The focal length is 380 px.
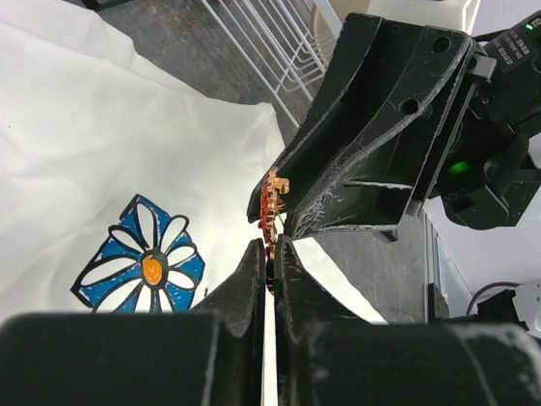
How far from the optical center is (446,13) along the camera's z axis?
193 mm

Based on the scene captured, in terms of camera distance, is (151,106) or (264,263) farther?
(151,106)

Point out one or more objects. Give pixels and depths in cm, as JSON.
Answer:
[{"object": "brooch", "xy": [272, 203], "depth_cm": 13.4}]

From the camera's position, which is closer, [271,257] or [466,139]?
[271,257]

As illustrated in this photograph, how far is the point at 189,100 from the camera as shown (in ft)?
0.901

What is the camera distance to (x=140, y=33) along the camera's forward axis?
28.8cm

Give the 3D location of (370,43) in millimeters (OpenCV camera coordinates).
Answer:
(51, -81, 190)

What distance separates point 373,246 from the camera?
0.520m

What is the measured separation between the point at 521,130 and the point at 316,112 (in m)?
0.164

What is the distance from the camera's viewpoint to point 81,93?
0.207 meters

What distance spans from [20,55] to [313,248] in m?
0.279

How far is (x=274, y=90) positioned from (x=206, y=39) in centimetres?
10.3

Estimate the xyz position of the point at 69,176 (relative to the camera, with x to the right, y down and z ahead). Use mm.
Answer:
(-103, -13, 194)

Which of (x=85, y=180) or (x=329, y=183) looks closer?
(x=329, y=183)

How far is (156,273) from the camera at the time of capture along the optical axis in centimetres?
22.0

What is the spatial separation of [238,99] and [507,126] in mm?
230

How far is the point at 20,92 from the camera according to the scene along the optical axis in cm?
18.6

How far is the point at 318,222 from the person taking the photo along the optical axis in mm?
164
